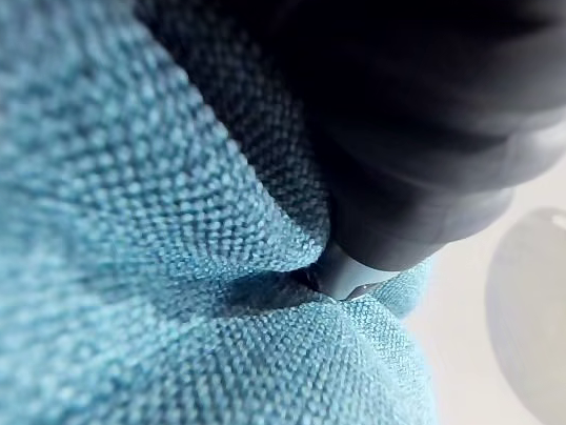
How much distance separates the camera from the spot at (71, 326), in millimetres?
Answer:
60
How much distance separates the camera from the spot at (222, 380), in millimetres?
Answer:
69
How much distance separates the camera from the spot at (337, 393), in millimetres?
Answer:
69
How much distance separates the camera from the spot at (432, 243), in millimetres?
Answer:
78
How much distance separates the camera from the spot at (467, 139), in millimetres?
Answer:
62
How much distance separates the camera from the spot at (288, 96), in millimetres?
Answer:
73
